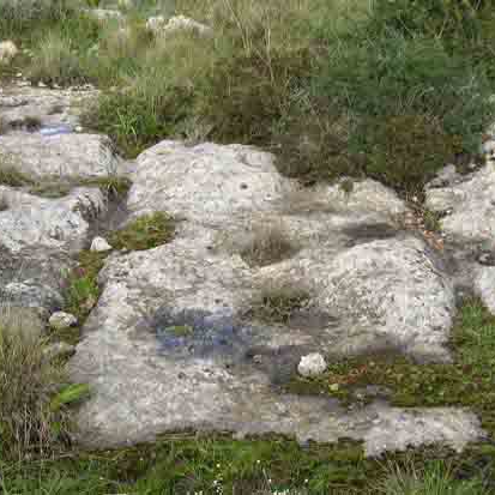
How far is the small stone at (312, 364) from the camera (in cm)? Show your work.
Edge pixels: (296, 365), (327, 365)
Actual span ≈ 18.2 cm
Apparent span = 327 − 296 = 31 px
Focal length ≈ 710 px
Distance from the camera = focal length × actual span ÷ apparent span = 710 × 18.2 ÷ 31 = 416.8 cm
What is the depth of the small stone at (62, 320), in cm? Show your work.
Edge pixels: (47, 320), (77, 320)
Actual span ≈ 19.6 cm
Apparent span = 77 − 47 = 30 px
Distance from the camera = focal length × actual span ÷ apparent span = 710 × 19.6 ÷ 30 = 463.9 cm
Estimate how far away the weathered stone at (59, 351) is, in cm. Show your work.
Edge pixels: (43, 350), (75, 350)
Actual span ≈ 19.1 cm
Apparent span = 75 − 43 = 32 px
Distance from the camera = focal length × actual span ÷ apparent span = 710 × 19.1 ÷ 32 = 423.8 cm
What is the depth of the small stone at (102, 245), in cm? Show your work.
Edge pixels: (89, 246), (112, 246)
Actual span ≈ 17.9 cm
Apparent span = 112 − 89 = 23 px
Distance from the camera = focal length × actual span ÷ apparent span = 710 × 17.9 ÷ 23 = 552.6 cm
